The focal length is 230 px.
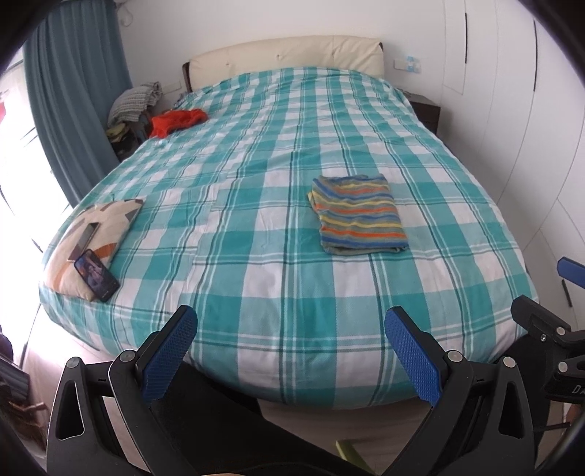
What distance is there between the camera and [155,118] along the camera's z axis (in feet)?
4.018

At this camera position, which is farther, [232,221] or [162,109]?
[162,109]

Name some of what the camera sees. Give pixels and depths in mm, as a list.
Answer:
- dark smartphone (97, 275): 433 mm
- folded multicoloured striped knit garment (360, 214): 497 mm
- cream patterned cushion (112, 225): 545 mm

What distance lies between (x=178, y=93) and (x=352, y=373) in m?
2.611

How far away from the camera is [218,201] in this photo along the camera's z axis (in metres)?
0.615

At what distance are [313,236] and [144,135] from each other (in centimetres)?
224.6

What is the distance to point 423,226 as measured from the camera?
481 mm

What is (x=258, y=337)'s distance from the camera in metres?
0.370

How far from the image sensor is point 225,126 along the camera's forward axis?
3.634 ft

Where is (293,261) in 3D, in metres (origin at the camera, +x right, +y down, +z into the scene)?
(0.007, 0.038, 0.460)

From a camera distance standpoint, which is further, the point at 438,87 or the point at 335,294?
the point at 438,87

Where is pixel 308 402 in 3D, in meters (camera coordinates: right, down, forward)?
(0.036, 0.309, 0.355)

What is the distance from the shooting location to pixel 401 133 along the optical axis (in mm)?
823

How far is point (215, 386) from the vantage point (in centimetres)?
36.1

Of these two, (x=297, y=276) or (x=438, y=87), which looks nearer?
(x=297, y=276)

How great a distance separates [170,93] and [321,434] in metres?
2.886

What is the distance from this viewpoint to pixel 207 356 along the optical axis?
0.362 metres

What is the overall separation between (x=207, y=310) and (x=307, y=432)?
602 millimetres
